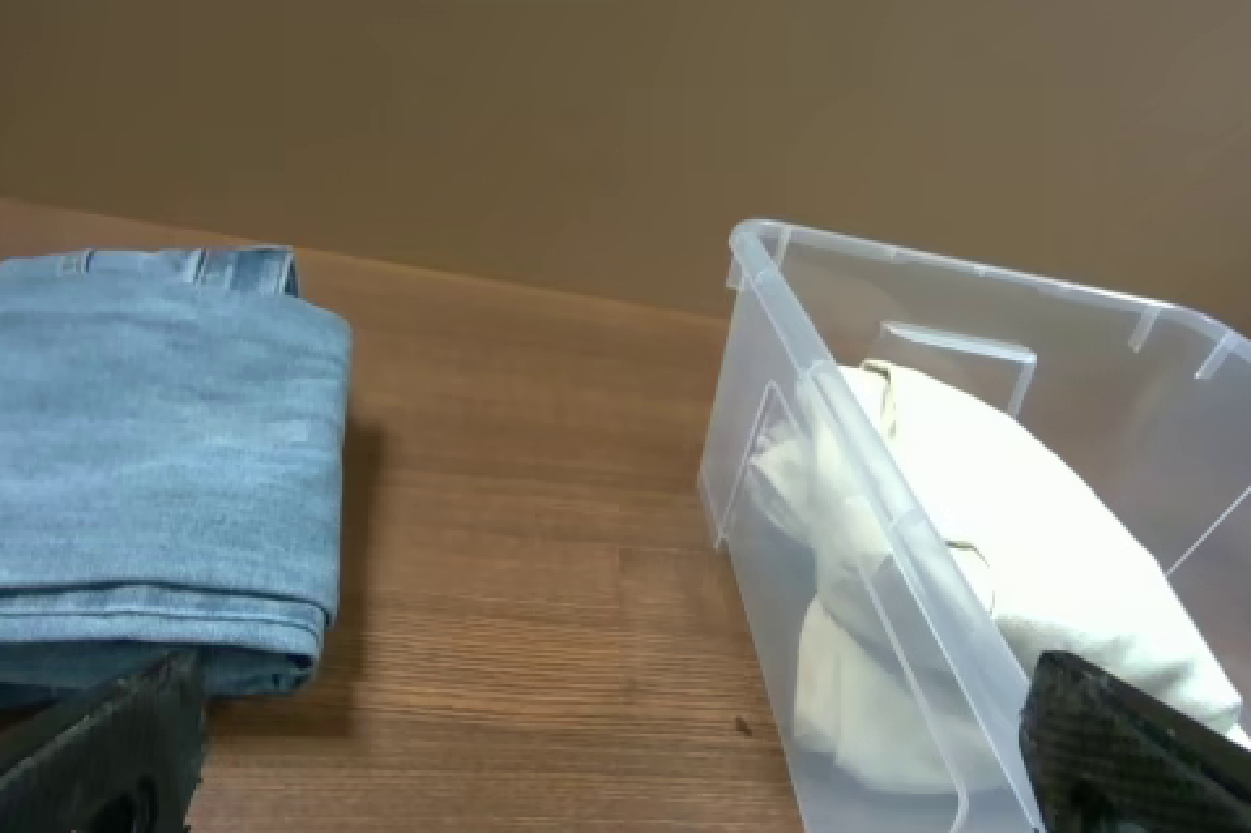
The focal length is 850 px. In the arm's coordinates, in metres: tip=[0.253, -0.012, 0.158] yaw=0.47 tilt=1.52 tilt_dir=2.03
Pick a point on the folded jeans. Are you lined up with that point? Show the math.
Folded jeans: pixel (74, 455)
Spot straight below the gripper: below the image
Gap right in the image: about -0.166 m
Gap up in the image: about 0.177 m
Image right, in the arm's axes = (cos(yaw), sin(yaw)) = (cos(0.47), sin(0.47)) = (0.892, 0.453)
Image up, in the arm's axes = (-sin(yaw), cos(yaw)) = (-0.453, 0.892)
Move = gap right * image right + gap up * image up = -0.166 * (0.892, 0.453) + 0.177 * (-0.453, 0.892) = (-0.228, 0.083) m
Target = tip + move = (0.253, -0.012) + (-0.228, 0.083) = (0.025, 0.071) m
Length of the move = sqrt((-0.228)^2 + 0.083^2) = 0.243 m
Lined up (within 0.02 m)? 0.243 >= 0.02, so no
